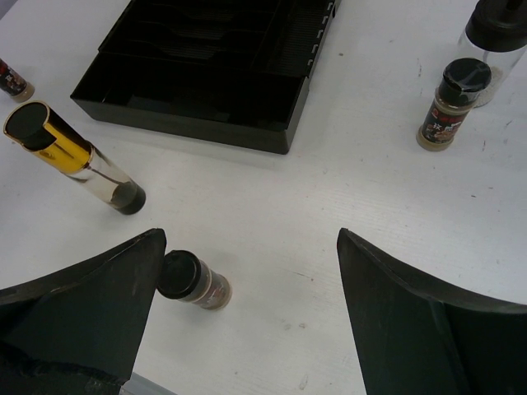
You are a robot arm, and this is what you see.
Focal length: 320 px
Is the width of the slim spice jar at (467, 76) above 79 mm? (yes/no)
No
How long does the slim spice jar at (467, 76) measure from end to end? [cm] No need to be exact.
Best guess, 11 cm.
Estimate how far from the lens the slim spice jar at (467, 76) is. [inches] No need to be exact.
It's about 12 in away.
